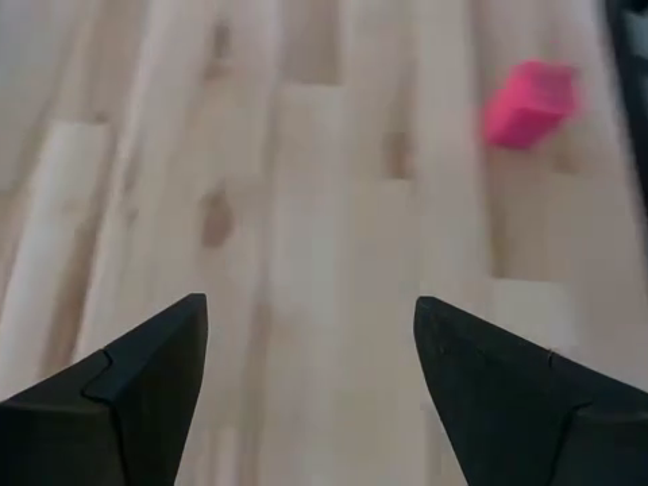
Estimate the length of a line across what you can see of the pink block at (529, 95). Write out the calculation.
Real size ≈ 5.2 cm
Edge pixels: (529, 60), (529, 149)
Apparent size = 149 − 60 = 89 px
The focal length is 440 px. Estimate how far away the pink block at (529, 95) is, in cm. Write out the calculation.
Depth = focal length × real size / apparent size = 440 × 5.2 / 89 = 25.7 cm
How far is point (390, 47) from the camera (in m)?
0.293
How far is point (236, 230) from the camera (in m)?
0.249
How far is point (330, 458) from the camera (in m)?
0.213
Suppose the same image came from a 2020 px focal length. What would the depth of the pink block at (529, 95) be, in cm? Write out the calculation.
Depth = focal length × real size / apparent size = 2020 × 5.2 / 89 = 118.0 cm
